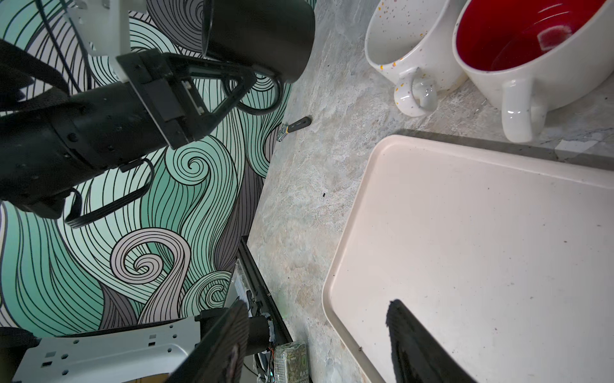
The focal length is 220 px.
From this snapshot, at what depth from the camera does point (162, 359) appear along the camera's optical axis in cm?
31.5

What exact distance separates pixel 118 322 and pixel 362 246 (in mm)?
721

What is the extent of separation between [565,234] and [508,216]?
3.4 centimetres

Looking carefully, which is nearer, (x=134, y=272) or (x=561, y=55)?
(x=561, y=55)

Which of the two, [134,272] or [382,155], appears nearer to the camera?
[382,155]

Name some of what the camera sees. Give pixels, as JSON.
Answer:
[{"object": "speckled cream mug", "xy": [409, 43]}]

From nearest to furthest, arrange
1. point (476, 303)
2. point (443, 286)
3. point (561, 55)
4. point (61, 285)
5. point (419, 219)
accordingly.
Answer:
point (561, 55), point (476, 303), point (443, 286), point (419, 219), point (61, 285)

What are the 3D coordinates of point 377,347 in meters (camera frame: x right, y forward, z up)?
(0.076, 0.264, -0.182)

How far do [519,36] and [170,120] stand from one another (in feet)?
1.015

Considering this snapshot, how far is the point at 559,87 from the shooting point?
14.7 centimetres

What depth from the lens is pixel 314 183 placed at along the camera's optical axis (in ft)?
1.416

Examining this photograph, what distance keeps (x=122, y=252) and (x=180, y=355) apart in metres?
0.370

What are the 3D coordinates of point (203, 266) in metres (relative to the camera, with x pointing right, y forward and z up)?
(-0.347, 0.668, -0.229)

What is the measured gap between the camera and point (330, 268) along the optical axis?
13.19 inches

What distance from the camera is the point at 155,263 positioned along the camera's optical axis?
23.37 inches

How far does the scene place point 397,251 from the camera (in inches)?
10.41

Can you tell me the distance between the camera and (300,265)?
0.424 meters

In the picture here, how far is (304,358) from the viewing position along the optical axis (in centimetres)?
35.5
